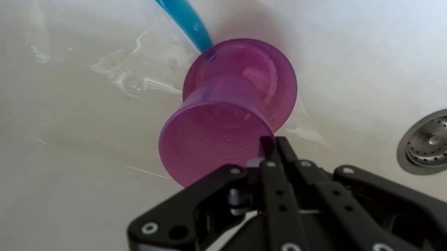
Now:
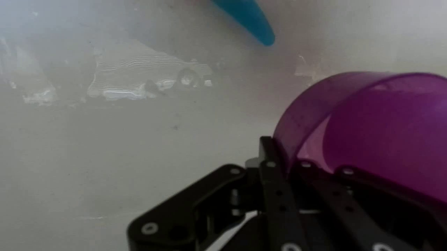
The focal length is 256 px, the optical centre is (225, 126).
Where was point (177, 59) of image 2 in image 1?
[140, 49]
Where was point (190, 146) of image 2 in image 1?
[134, 117]
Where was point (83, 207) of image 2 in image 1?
[41, 134]
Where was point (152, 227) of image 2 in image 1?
on the gripper
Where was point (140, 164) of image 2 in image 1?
[93, 116]
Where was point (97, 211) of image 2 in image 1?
[50, 142]
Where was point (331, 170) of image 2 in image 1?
moved
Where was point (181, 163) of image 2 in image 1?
[124, 128]
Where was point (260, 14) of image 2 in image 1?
[204, 40]
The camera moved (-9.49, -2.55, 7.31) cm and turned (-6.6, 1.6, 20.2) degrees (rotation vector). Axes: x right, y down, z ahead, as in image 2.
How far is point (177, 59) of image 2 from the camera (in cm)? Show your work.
In image 1: (140, 49)
Lens distortion: small
Without the rotation = (140, 49) rotated by (6.6, -1.6, -20.2) degrees = (101, 53)
Disparity in x = 101 − 177 = -76 px
Pixels from centre = 101 − 225 = -124 px
Depth = (focal length × move right − pixels from centre × move ahead) / disparity = (256 × (-9.49) − (-124) × 7.31) / (-76) = (-2429.44 − (-906.44)) / (-76) = -1523 / (-76) = 20.0 cm
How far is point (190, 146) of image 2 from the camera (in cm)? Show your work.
In image 1: (134, 117)
Lens distortion: small
Without the rotation = (134, 117) rotated by (6.6, -1.6, -20.2) degrees = (123, 121)
Disparity in x = 123 − 190 = -67 px
Pixels from centre = 123 − 225 = -102 px
Depth = (focal length × move right − pixels from centre × move ahead) / disparity = (256 × (-9.49) − (-102) × 7.31) / (-67) = (-2429.44 − (-745.62)) / (-67) = -1683.82 / (-67) = 25.1 cm
